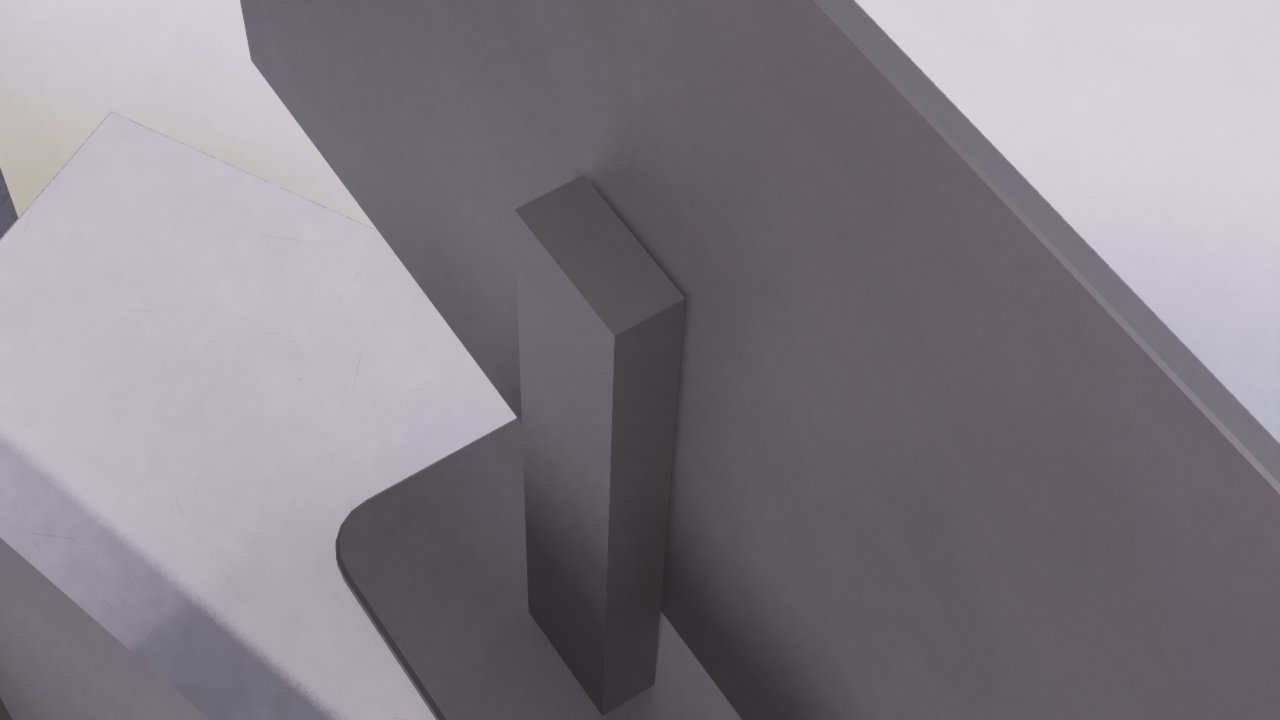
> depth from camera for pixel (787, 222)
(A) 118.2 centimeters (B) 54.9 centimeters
B
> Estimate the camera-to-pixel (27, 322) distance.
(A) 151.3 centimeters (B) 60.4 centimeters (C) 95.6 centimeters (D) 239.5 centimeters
C
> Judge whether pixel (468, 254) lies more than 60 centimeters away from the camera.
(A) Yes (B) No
A
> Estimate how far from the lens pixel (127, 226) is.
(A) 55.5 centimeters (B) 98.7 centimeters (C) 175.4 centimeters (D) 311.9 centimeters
B
